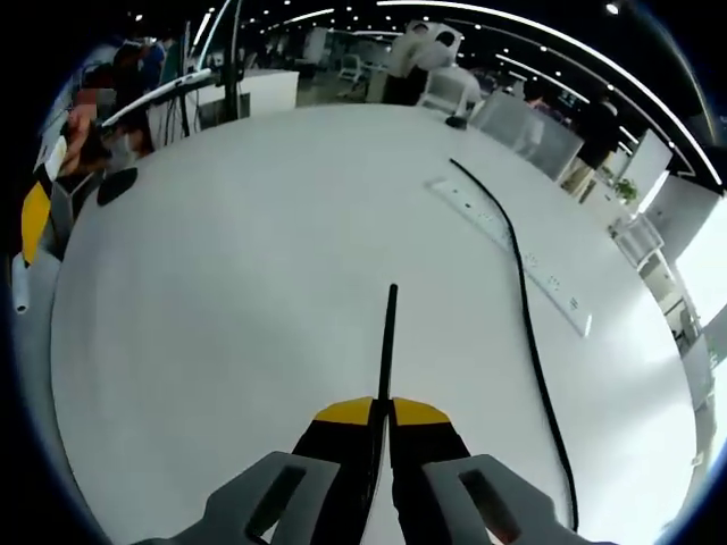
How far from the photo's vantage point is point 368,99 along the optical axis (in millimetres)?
3272

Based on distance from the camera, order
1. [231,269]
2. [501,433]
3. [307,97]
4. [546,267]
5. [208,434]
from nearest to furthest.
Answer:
[208,434] < [501,433] < [231,269] < [546,267] < [307,97]

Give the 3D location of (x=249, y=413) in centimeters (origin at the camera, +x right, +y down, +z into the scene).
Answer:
(-7.7, 8.1, 11.8)

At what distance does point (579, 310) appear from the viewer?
23.6cm

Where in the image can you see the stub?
[387,329]

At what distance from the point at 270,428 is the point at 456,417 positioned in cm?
12.2

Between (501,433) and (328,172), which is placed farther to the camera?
(328,172)

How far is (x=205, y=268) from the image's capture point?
17.1 cm

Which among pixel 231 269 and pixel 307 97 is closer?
pixel 231 269

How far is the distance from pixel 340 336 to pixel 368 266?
69mm

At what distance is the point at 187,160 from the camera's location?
27.0 centimetres

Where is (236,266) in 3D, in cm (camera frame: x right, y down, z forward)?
(-11.6, -1.4, 17.9)

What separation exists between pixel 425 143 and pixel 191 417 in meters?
0.553

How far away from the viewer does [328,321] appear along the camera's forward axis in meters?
0.168

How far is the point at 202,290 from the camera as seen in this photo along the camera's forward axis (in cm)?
15.9

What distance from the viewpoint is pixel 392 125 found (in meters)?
0.480

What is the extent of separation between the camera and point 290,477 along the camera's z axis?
0.048 metres

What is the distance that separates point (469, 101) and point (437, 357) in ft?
9.219
